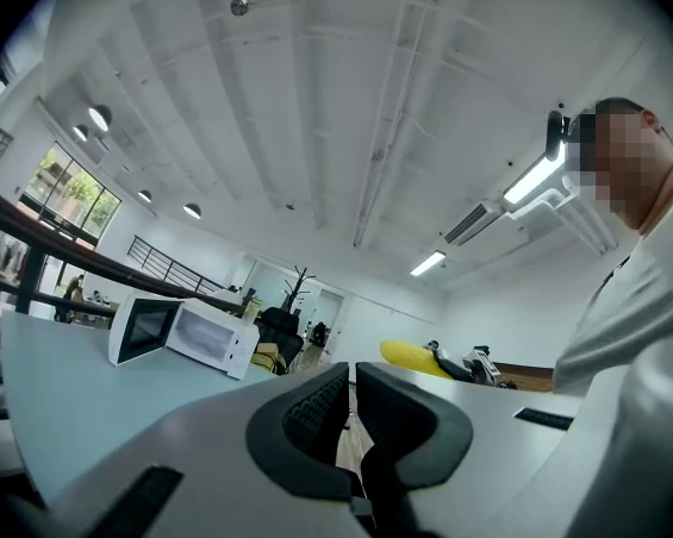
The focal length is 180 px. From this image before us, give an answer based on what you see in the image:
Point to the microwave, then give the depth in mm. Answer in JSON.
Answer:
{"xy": [199, 335], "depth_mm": 901}

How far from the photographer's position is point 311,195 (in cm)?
365.7

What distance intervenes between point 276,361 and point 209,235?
5368 millimetres

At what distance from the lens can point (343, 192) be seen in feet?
11.210

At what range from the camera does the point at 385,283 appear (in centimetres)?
460.2

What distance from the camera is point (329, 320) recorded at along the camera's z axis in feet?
15.923

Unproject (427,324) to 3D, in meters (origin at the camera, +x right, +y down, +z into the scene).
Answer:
(2.368, 1.454, 4.256)

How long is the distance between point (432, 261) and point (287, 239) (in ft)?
12.385

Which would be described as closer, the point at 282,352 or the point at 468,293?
the point at 282,352

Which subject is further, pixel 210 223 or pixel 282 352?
pixel 210 223

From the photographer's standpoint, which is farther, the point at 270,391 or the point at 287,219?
the point at 287,219

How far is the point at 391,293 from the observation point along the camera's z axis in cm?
452.8

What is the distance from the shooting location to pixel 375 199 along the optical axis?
9.629ft

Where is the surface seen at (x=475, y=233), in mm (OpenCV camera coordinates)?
(1782, -473, 1927)

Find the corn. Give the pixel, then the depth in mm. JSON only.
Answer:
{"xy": [415, 357], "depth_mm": 251}

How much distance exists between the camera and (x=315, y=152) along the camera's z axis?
278.5cm

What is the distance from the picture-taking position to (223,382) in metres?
0.640

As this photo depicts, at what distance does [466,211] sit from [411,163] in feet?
3.736

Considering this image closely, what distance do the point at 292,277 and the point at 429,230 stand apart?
3.822 meters
